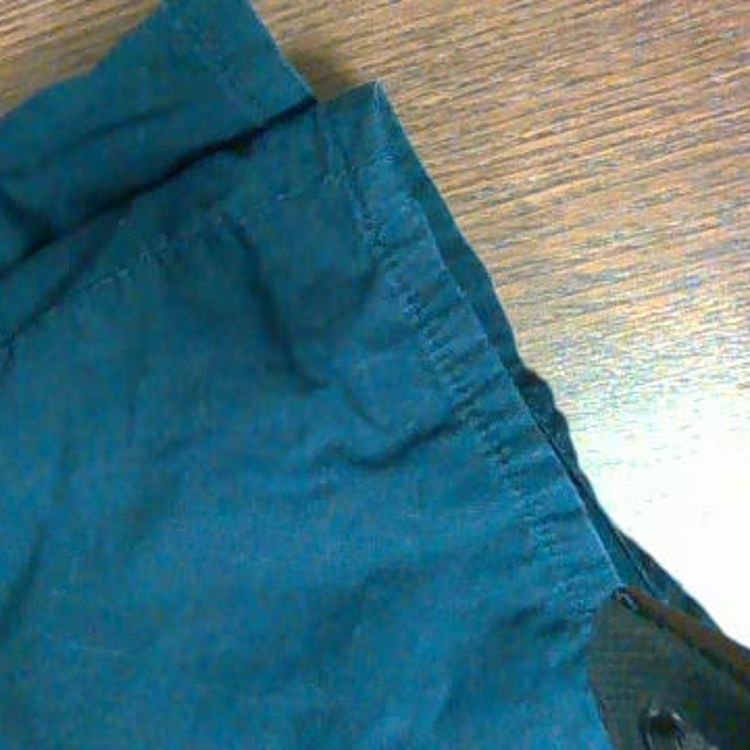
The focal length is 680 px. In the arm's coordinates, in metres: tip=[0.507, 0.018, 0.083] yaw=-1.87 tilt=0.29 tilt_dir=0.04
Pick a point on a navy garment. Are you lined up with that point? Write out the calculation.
Navy garment: pixel (134, 394)
Spot straight below the gripper: (310, 464)
Gap right in the picture ≈ -0.045 m
Gap up in the picture ≈ 0.017 m
Picture right, in the arm's axes = (cos(yaw), sin(yaw)) = (cos(-1.87), sin(-1.87)) = (-0.295, -0.956)
Picture up, in the arm's axes = (-sin(yaw), cos(yaw)) = (0.956, -0.295)
Move = gap right * picture right + gap up * picture up = -0.045 * (-0.295, -0.956) + 0.017 * (0.956, -0.295) = (0.030, 0.038) m
New position = tip + move = (0.507, 0.018) + (0.030, 0.038) = (0.537, 0.056) m
Length of the move = sqrt(0.030^2 + 0.038^2) = 0.048 m
Lined up (within 0.02 m)? 0.048 >= 0.02, so no
